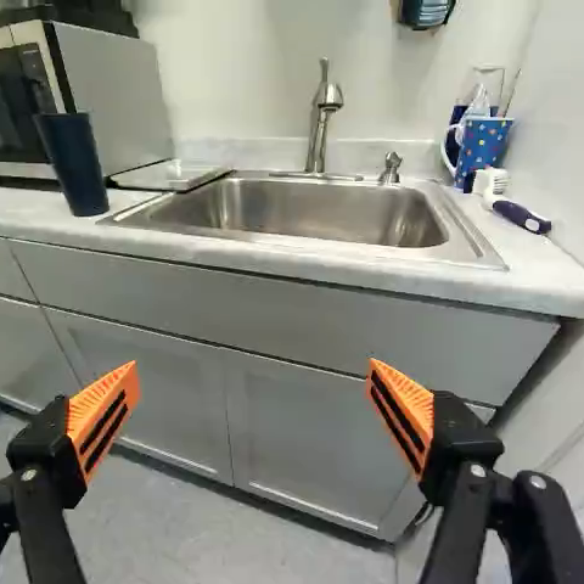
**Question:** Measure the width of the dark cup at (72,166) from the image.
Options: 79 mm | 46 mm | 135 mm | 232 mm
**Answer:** 79 mm

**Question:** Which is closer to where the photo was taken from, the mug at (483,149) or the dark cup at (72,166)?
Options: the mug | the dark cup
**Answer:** the dark cup

